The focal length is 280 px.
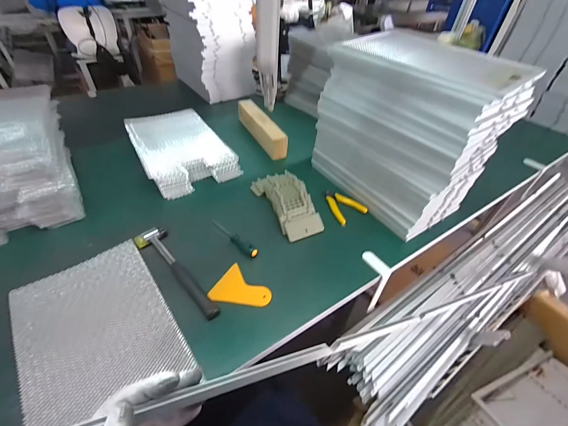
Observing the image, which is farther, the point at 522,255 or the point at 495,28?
the point at 495,28

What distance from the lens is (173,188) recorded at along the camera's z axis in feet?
2.222

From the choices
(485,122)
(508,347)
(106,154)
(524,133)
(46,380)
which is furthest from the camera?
(524,133)

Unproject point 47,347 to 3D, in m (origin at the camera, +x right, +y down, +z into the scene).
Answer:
(-0.359, 0.204, 0.424)

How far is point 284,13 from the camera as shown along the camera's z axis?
4.372ft

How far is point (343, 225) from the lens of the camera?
63.5cm

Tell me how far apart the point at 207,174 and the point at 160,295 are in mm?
361

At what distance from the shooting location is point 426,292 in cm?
66.1

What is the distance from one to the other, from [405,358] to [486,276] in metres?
0.338

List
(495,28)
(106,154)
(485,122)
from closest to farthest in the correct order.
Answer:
(485,122) → (106,154) → (495,28)

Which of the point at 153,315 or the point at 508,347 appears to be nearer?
the point at 153,315

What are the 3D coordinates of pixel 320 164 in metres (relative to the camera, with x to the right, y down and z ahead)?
(0.100, -0.133, 0.768)

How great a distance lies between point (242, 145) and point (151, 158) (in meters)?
0.285

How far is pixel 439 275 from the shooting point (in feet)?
2.259

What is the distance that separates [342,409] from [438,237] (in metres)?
0.486

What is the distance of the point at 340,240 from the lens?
60.4cm

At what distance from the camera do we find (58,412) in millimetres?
369

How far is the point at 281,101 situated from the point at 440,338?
0.944 meters

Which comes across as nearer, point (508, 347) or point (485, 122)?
point (485, 122)

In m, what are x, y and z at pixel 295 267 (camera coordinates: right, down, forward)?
(0.023, 0.112, 0.578)

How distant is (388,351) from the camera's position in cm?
56.5

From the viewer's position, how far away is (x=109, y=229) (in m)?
0.691

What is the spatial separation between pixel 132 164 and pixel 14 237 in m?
0.404
